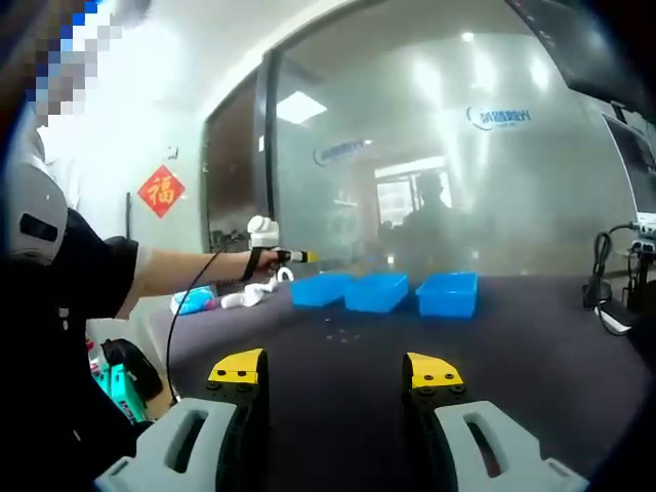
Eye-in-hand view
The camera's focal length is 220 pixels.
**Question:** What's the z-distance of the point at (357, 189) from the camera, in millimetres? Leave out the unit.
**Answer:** 788

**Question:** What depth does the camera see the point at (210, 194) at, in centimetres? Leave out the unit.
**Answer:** 155

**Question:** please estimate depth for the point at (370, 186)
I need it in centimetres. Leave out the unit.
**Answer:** 76

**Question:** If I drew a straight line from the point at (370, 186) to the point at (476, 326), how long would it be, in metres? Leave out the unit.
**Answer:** 0.60

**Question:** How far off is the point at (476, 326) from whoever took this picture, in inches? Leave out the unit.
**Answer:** 12

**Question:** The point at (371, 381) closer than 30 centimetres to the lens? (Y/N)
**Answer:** Y

